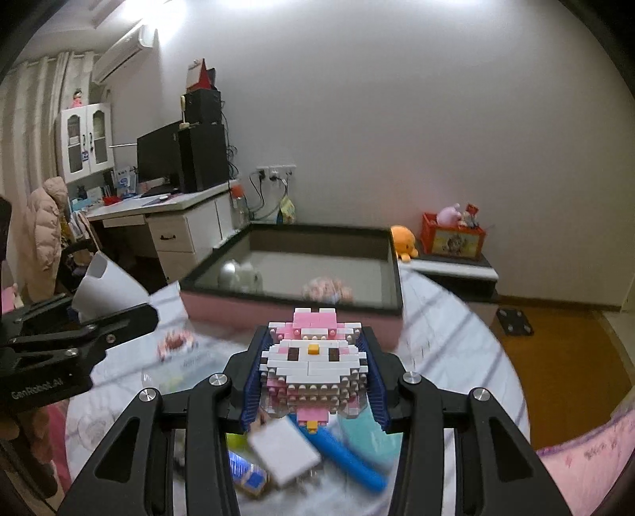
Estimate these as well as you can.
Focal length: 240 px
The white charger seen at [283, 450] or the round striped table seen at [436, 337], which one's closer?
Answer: white charger
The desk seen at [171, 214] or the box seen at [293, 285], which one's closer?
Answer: box
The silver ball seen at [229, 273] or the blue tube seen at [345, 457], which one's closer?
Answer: blue tube
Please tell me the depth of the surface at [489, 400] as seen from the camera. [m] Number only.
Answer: 0.057
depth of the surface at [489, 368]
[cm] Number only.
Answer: 20.5
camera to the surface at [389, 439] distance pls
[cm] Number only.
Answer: 14.1
